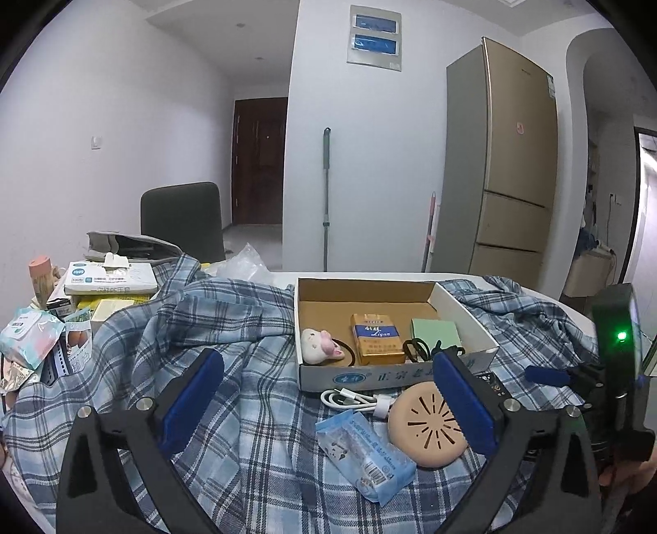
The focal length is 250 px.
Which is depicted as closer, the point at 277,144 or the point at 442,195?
the point at 442,195

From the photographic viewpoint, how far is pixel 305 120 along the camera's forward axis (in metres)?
1.219

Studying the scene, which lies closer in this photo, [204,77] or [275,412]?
[275,412]

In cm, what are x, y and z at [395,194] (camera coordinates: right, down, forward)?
(39.5, -49.1, 139.7)

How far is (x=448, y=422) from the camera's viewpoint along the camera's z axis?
175mm

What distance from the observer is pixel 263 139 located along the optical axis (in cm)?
351.5

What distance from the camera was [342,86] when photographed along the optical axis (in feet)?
3.727

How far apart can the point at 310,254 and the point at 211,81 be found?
287.1 centimetres

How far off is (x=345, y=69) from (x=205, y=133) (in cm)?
229.7

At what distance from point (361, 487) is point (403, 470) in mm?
33

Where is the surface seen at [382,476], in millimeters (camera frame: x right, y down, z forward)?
(37, 137, 132)

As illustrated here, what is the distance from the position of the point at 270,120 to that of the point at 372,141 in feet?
9.724

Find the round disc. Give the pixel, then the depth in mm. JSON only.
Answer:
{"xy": [427, 427], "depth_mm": 175}

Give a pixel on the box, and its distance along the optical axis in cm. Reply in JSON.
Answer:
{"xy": [370, 376], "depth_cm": 22.7}

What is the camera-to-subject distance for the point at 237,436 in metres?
0.176

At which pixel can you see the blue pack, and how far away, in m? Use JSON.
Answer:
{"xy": [366, 456], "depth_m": 0.146}

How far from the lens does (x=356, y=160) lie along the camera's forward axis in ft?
4.331

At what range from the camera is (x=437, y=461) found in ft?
0.490

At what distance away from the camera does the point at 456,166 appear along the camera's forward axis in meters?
1.169
